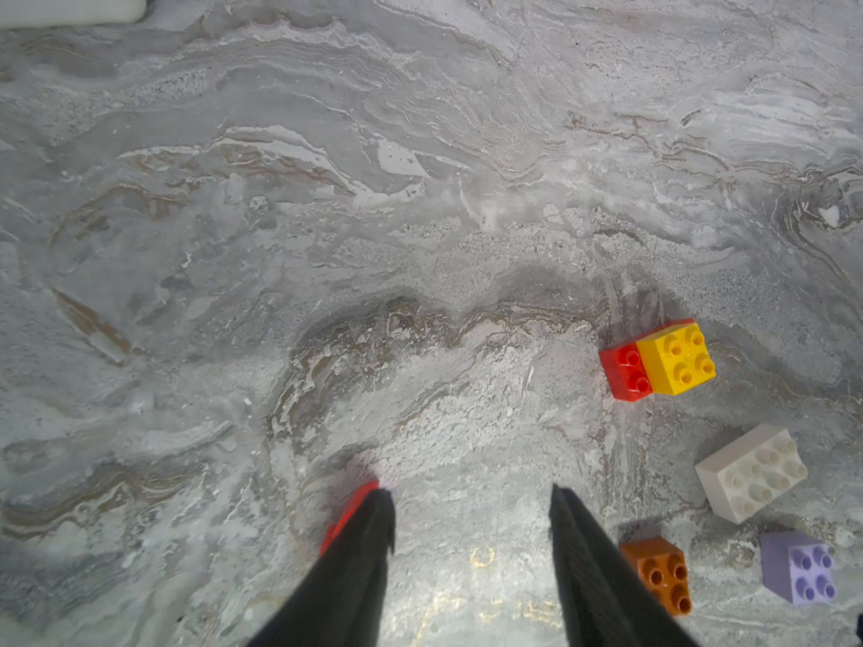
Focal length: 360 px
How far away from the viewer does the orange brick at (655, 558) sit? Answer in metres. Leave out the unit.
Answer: 0.213
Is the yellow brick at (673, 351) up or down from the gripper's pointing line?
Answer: down
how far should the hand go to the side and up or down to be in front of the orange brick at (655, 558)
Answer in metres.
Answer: right by 0.108, then down by 0.132
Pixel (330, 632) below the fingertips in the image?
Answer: yes
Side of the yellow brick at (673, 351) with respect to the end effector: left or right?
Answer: right
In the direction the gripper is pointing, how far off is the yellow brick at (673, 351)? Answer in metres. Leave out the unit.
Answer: 0.119
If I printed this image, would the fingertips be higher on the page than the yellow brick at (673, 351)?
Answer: no
